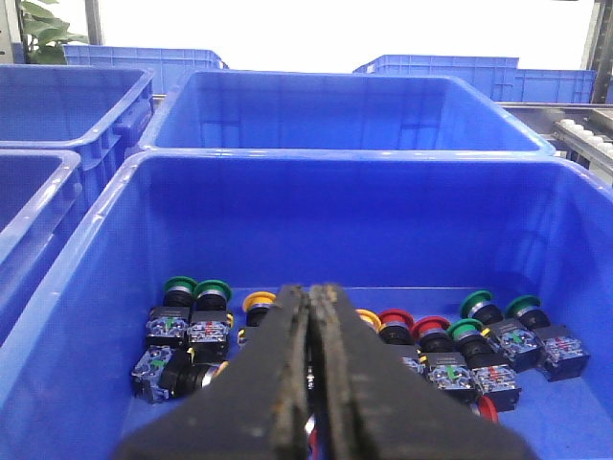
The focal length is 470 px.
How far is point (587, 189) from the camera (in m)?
0.443
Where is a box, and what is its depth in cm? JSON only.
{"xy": [228, 109], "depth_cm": 72.3}
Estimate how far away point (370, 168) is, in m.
0.451
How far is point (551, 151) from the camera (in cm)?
49.5
